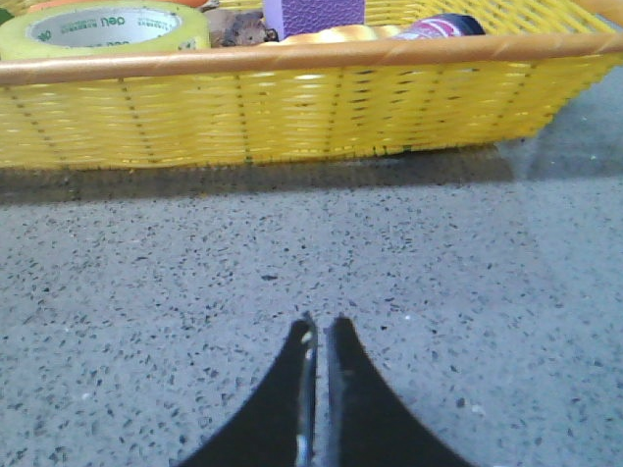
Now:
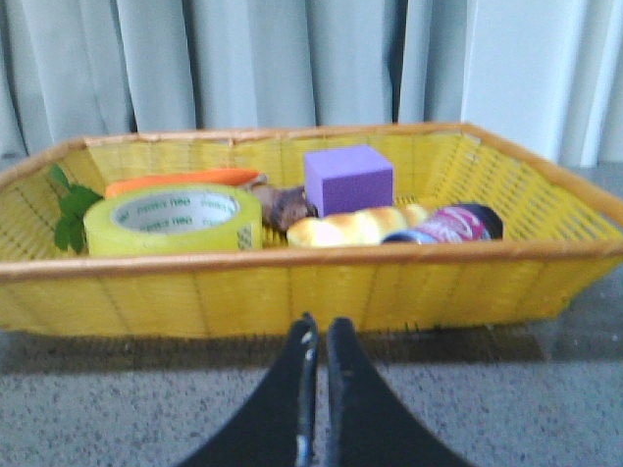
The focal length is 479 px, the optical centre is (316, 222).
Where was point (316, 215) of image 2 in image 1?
[276, 39]
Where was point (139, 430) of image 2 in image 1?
[79, 256]
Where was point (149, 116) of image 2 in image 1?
out of view
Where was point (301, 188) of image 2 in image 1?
[259, 13]
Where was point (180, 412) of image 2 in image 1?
[124, 238]
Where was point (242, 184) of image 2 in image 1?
[190, 8]
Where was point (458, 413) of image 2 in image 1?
[425, 229]
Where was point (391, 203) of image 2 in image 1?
[362, 22]
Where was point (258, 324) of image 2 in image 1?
[209, 150]
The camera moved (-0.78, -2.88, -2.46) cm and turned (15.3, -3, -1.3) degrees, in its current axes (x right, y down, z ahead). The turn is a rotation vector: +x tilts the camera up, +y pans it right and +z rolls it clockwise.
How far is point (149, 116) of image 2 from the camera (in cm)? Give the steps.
Same point in image 1: out of view, so can't triangulate
Depth ≈ 62.2 cm
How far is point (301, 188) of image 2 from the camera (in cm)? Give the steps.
Same point in image 1: (259, 13)
Lens distortion: small
Without the rotation = (259, 13) rotated by (-15.3, 3, 1.3) degrees = (291, 152)
Shift in y = 152 - 188 = -36 px
Pixels from centre = 152 - 222 = -70 px
Depth = (focal length × move down - pixels from centre × move ahead) / shift = (479 × (-2.88) - (-70) × (-2.46)) / (-36) = (-1379.52 - 172.2) / (-36) = -1551.72 / (-36) = 43.1 cm
